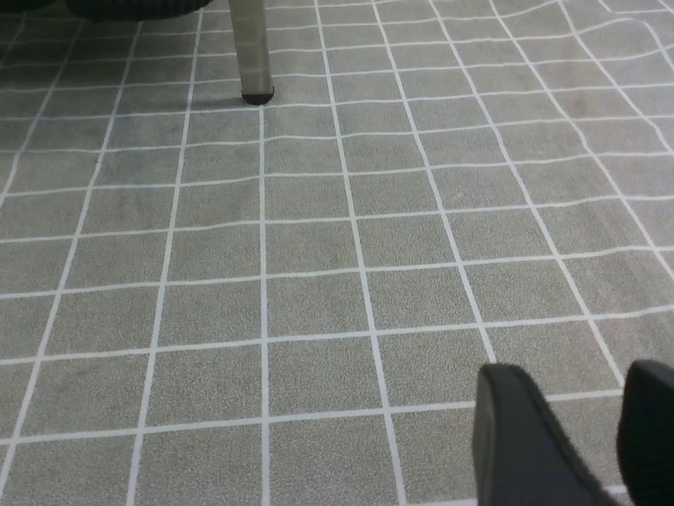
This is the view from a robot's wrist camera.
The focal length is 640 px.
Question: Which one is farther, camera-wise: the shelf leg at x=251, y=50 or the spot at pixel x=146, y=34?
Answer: The spot at pixel x=146, y=34

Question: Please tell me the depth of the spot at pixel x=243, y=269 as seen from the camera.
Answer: 31.7 cm

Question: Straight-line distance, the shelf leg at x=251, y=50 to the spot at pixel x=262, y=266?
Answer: 17.3 cm

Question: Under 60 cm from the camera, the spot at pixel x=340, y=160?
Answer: Yes

